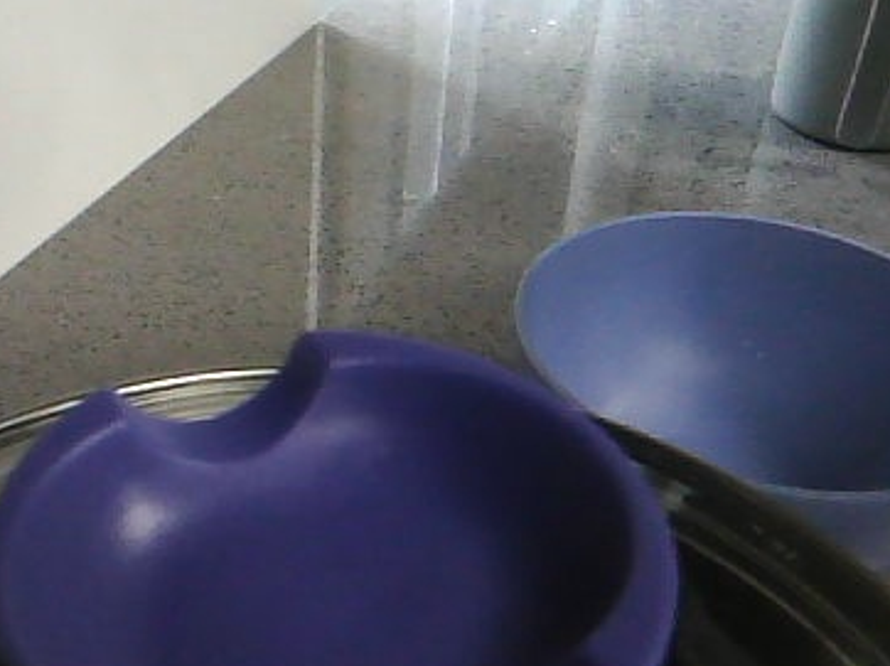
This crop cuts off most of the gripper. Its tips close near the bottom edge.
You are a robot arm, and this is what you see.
[request] Which side of the fingers is the lighter blue bowl at 780,350 on, and how far over? Round it.
[reply] 17cm to the right
[request] In the approach direction, what's the distance between the fingertips and the lighter blue bowl at 780,350? Round it.
[reply] 30cm
